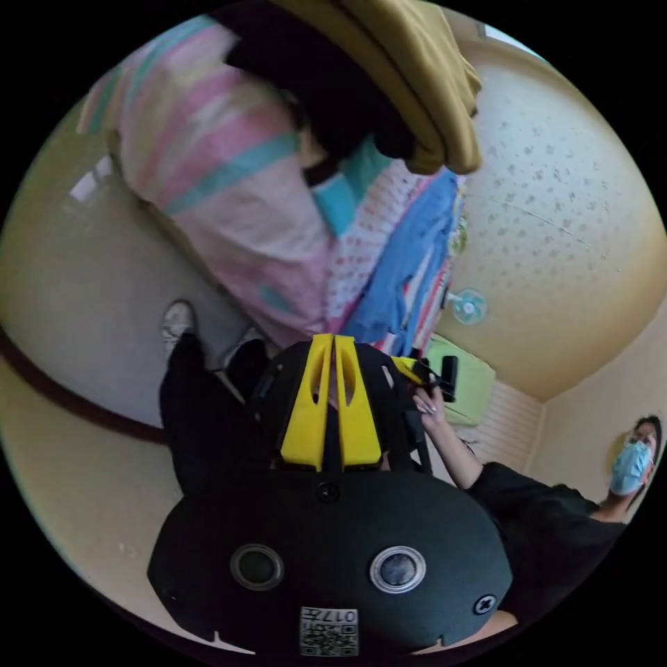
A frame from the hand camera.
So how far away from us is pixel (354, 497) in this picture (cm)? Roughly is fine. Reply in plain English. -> About 4 centimetres from the camera.
